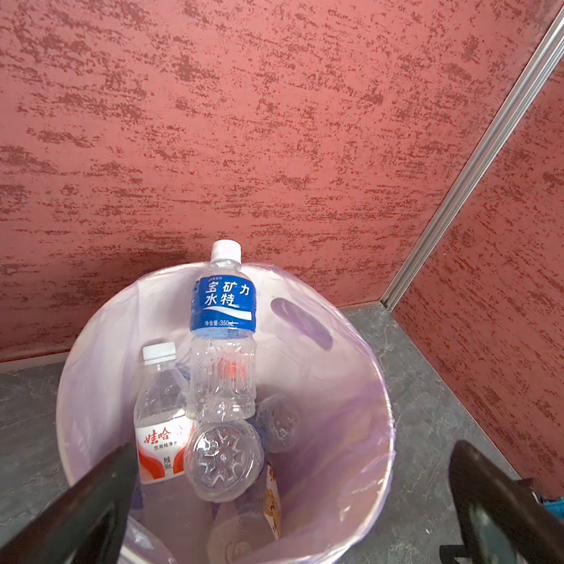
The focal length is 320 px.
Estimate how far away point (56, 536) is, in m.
0.063
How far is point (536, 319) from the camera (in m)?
0.650
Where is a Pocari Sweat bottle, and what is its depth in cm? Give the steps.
Location: (222, 371)
Edge pixels: (220, 421), (227, 240)
Size in the image = sqrt((227 - 220)^2 + (421 - 240)^2) = 181 px
Real size: about 16.2 cm
Depth = focal length * real size / size in the image = 320 * 16.2 / 181 = 28.6 cm
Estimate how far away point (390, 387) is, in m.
0.697
